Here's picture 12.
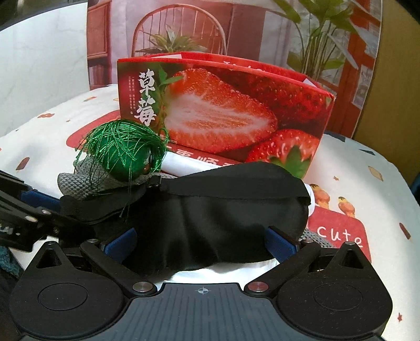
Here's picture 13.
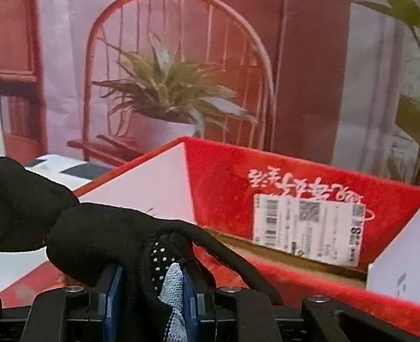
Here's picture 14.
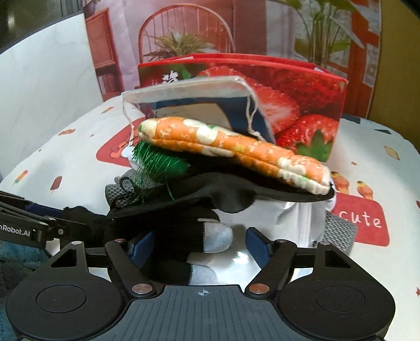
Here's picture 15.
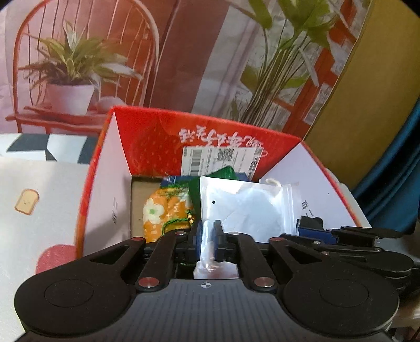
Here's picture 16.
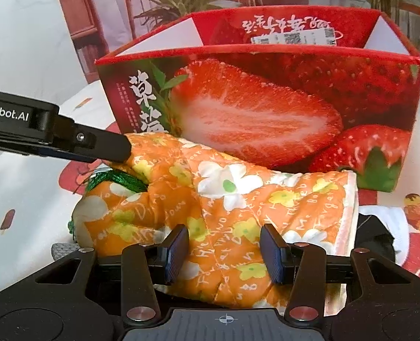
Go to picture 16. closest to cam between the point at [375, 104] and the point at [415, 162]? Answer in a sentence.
Of the point at [415, 162] and the point at [375, 104], the one nearer the lens is the point at [375, 104].
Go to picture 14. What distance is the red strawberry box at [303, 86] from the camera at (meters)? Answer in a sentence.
The red strawberry box at [303, 86] has a depth from the camera of 0.208 m.
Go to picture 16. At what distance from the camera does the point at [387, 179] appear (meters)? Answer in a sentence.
The estimated depth of the point at [387, 179] from the camera is 0.206 m.
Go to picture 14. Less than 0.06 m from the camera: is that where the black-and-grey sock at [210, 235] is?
no
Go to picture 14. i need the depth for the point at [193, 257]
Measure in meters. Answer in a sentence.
The point at [193, 257] sits 0.166 m from the camera.
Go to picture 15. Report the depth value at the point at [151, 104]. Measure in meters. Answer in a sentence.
The z-distance from the camera to the point at [151, 104] is 0.457 m.
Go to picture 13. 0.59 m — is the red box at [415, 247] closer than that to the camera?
yes
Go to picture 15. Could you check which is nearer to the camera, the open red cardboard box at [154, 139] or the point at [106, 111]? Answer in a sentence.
For the open red cardboard box at [154, 139] versus the point at [106, 111], closer to the camera is the open red cardboard box at [154, 139].
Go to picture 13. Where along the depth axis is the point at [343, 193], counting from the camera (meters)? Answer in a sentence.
The distance between the lens and the point at [343, 193] is 0.428 m.
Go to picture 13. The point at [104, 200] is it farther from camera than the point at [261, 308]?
yes
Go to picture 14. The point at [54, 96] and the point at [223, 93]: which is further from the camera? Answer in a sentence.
Seen from the camera, of the point at [54, 96] and the point at [223, 93] the further one is the point at [54, 96].
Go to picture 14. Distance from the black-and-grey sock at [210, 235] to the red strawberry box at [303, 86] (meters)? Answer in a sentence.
The black-and-grey sock at [210, 235] lies at a distance from the red strawberry box at [303, 86] of about 0.202 m.
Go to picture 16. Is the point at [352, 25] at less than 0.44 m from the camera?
yes
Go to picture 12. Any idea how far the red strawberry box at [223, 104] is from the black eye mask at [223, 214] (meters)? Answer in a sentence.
Between the red strawberry box at [223, 104] and the black eye mask at [223, 214], the distance is 0.145 m.
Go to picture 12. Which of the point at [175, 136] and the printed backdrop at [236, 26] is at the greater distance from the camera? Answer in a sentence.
Comparing the printed backdrop at [236, 26] and the point at [175, 136], the more distant object is the printed backdrop at [236, 26].
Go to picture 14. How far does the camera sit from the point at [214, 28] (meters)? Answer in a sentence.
The point at [214, 28] has a depth from the camera of 0.560 m.
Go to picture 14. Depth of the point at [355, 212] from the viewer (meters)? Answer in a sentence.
Judging by eye, the point at [355, 212] is 0.198 m from the camera.
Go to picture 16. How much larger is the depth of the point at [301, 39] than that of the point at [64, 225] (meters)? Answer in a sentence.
The camera's distance to the point at [301, 39] is greater than its distance to the point at [64, 225] by 0.090 m.
